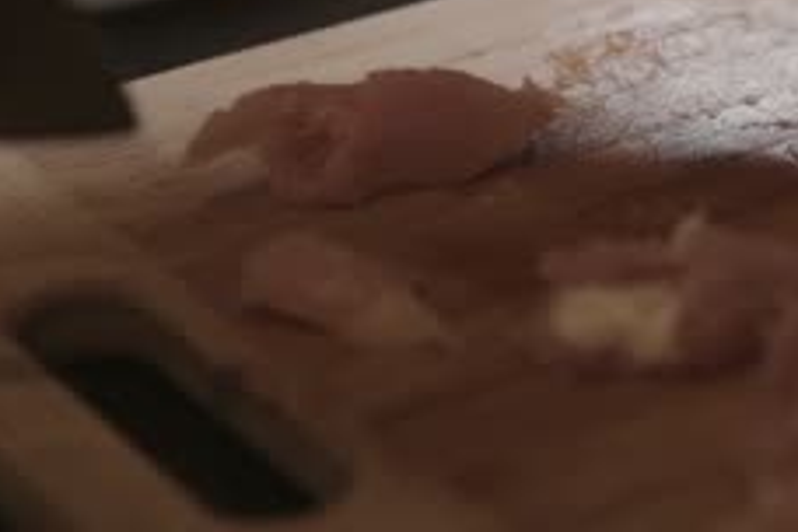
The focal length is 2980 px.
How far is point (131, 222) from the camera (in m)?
0.593
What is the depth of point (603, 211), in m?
0.594
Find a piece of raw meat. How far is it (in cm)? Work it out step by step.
Pixel: (376, 134)
Endpoints: (187, 152), (547, 120)
Apparent size = √((547 − 187)² + (152 − 120)²) = 361 px
Actual size ≈ 7.4 cm
Distance from the camera = focal length × actual size ÷ apparent size = 2980 × 7.4 ÷ 361 = 61.1 cm
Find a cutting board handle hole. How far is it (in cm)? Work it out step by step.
Pixel: (180, 407)
Endpoints: (33, 306), (323, 505)
Apparent size = √((323 − 33)² + (505 − 306)²) = 352 px
Actual size ≈ 6.6 cm
Distance from the camera = focal length × actual size ÷ apparent size = 2980 × 6.6 ÷ 352 = 55.9 cm
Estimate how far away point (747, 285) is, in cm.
54.3
